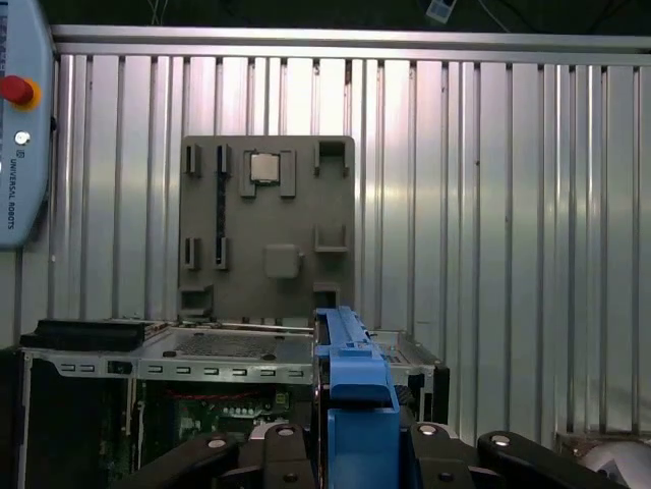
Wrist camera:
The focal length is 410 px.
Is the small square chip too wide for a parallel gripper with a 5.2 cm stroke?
No

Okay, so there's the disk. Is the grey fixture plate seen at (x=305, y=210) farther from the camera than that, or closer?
Farther

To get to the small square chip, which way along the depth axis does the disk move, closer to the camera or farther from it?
Farther

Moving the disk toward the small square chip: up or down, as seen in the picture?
Up

